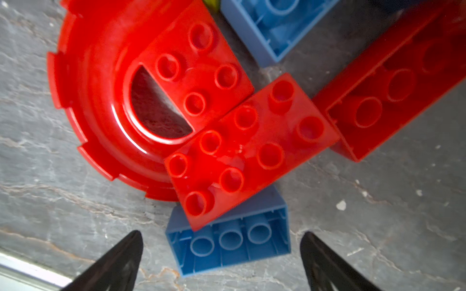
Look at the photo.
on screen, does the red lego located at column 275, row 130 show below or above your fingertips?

above

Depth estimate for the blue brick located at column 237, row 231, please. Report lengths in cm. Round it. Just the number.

9

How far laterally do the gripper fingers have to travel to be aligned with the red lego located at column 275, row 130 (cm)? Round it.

2 to the right

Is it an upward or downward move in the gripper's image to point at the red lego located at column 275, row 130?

up

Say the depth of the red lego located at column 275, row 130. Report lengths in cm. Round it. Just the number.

6

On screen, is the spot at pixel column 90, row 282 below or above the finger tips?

below

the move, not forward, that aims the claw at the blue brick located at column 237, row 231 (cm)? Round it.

1 to the right and 1 up

